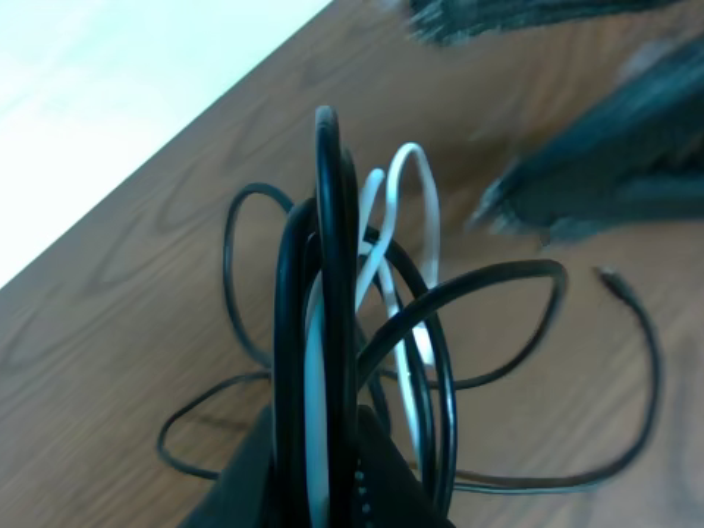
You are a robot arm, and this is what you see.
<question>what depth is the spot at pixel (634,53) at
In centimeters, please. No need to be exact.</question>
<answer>47 centimeters</answer>
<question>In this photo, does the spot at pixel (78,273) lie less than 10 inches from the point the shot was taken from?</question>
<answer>No</answer>
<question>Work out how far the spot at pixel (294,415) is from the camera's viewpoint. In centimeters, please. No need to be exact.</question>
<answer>6 centimeters</answer>
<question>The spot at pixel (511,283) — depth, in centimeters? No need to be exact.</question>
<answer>38 centimeters</answer>
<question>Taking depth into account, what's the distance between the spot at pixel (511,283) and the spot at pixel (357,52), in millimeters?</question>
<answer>348 millimeters</answer>
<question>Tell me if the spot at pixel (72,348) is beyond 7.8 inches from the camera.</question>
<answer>Yes</answer>
